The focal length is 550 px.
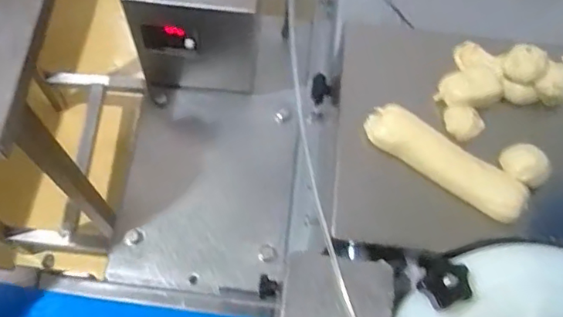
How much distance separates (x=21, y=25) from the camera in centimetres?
50.0

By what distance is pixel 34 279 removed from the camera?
60.6 centimetres

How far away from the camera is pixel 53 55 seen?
152.3 cm

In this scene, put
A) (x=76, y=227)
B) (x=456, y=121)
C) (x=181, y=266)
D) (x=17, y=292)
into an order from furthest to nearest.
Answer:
(x=76, y=227), (x=181, y=266), (x=17, y=292), (x=456, y=121)

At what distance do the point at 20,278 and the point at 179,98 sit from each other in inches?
11.78

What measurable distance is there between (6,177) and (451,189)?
3.912 feet

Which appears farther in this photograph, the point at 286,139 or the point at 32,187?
the point at 32,187

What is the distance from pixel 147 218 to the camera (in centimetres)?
68.2

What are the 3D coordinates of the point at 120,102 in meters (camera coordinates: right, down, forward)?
(-0.458, -0.160, 1.551)

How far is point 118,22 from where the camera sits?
1.54 m

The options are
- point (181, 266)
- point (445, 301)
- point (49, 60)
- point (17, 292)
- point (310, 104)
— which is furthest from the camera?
point (49, 60)

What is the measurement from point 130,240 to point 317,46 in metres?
0.36

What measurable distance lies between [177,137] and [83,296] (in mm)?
237

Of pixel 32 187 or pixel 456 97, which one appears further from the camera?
pixel 32 187

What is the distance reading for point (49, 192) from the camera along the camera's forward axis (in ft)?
4.49

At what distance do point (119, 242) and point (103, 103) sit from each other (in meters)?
0.93

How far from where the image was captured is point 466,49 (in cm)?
53.4

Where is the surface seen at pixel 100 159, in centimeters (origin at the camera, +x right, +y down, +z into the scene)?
(-47.7, 0.3, 143.0)

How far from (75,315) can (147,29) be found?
334 millimetres

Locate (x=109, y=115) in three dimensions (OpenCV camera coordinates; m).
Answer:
(-0.481, -0.120, 1.518)

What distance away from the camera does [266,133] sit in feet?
2.41

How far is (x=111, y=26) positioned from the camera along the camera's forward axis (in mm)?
1532

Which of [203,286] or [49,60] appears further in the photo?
[49,60]
